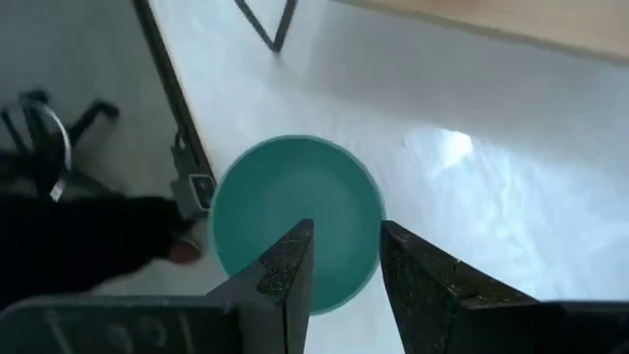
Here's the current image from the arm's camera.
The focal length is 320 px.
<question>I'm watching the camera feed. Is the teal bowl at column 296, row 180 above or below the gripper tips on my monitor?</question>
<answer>Above</answer>
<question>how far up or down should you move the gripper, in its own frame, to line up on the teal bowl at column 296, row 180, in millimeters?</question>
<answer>Down: 48 mm</answer>
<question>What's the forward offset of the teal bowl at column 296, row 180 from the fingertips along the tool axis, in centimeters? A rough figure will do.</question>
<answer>18 cm</answer>
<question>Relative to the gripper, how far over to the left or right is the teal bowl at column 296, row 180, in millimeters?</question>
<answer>Left: 30 mm</answer>
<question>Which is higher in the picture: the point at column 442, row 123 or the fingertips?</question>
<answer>The point at column 442, row 123</answer>
